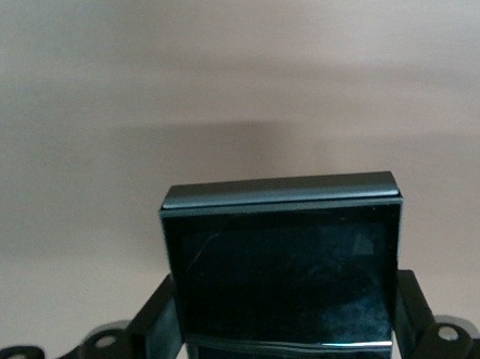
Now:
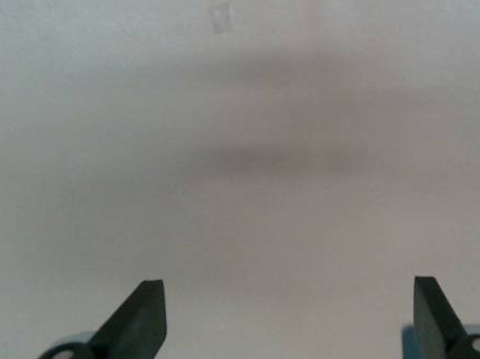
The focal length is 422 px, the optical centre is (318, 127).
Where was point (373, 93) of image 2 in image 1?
[221, 99]
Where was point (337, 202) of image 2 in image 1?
[140, 293]
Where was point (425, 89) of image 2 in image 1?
[324, 101]
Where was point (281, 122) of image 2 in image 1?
[21, 136]
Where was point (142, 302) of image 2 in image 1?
on the gripper
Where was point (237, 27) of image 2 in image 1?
out of view
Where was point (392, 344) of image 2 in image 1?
out of view
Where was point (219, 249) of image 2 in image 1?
out of view
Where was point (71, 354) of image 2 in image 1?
on the gripper
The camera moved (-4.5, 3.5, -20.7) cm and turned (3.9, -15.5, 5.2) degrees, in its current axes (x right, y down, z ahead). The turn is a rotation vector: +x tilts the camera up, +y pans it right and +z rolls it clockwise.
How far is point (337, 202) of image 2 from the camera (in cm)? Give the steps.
In image 1: (140, 293)
Lens distortion: small
Without the rotation = (140, 293) rotated by (-3.9, 15.5, -5.2) degrees = (276, 324)
Shift in y = 324 − 202 = 122 px
Pixels from centre = 324 − 127 = 197 px
Depth = (focal length × move down − pixels from centre × move ahead) ÷ shift = (422 × 3.5 − 197 × (-20.7)) ÷ 122 = (1477 − (-4077.9)) ÷ 122 = 5554.9 ÷ 122 = 45.5 cm
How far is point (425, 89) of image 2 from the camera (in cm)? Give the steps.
In image 1: (324, 101)
Lens distortion: small
Without the rotation = (324, 101) rotated by (-3.9, 15.5, -5.2) degrees = (440, 124)
Shift in y = 124 − 89 = 35 px
Pixels from centre = 124 − 127 = -3 px
Depth = (focal length × move down − pixels from centre × move ahead) ÷ shift = (422 × 3.5 − (-3) × (-20.7)) ÷ 35 = (1477 − 62.1) ÷ 35 = 1414.9 ÷ 35 = 40.4 cm
